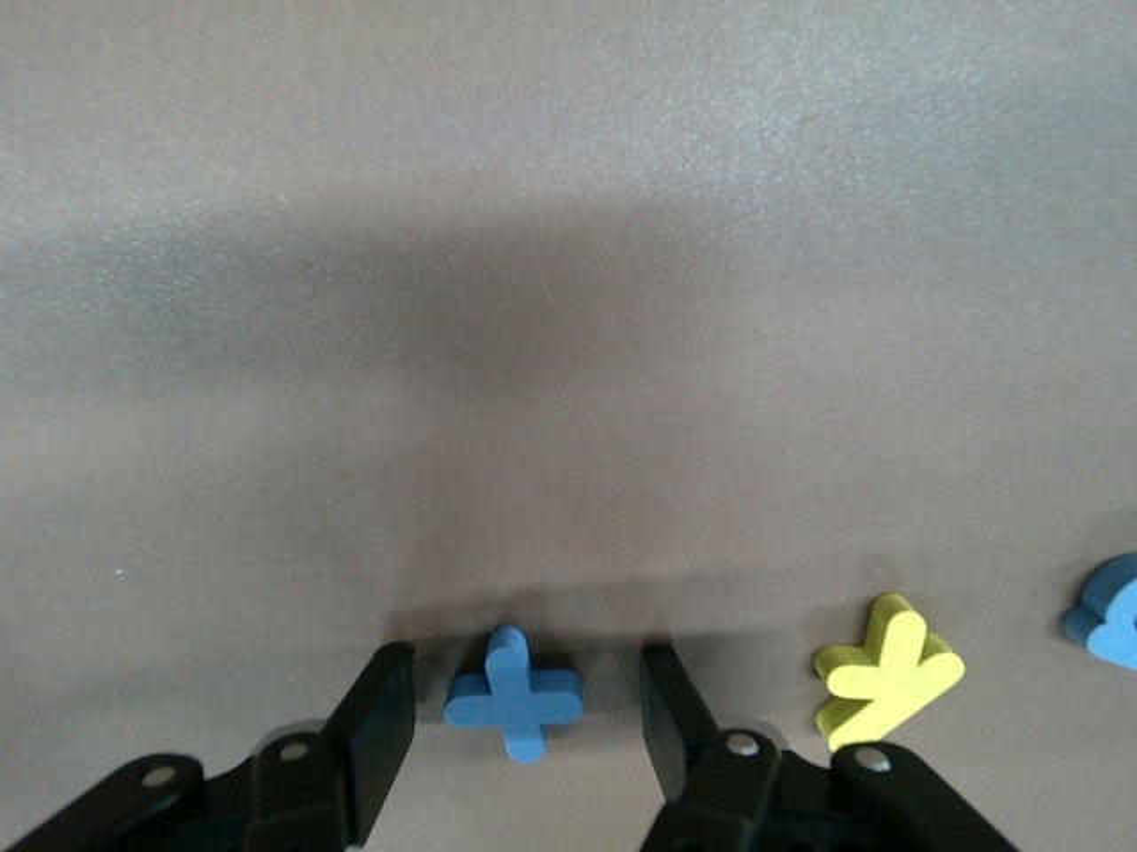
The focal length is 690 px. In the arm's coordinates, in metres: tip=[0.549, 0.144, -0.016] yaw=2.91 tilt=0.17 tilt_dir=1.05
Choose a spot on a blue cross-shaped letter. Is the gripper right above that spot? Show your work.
Blue cross-shaped letter: at (514, 694)
Going straight down, the gripper lands at: (527, 678)
Gap right in the picture ≈ -0.001 m
Gap up in the picture ≈ 0.009 m (measured parallel to the ground, though from here the point appears below the landing spot)
Picture right, in the arm's axes = (cos(yaw), sin(yaw)) = (cos(2.91), sin(2.91)) = (-0.973, 0.230)
Picture up, in the arm's axes = (-sin(yaw), cos(yaw)) = (-0.230, -0.973)
Move = gap right × picture right + gap up × picture up = -0.001 × (-0.973, 0.230) + 0.009 × (-0.230, -0.973) = (-0.001, -0.009) m
Goal = tip + move = (0.549, 0.144) + (-0.001, -0.009) = (0.548, 0.135) m
Distance to move = √((-0.001)² + (-0.009)²) = 0.009 m
Lined up (within 0.02 m)? 0.009 < 0.02, so yes
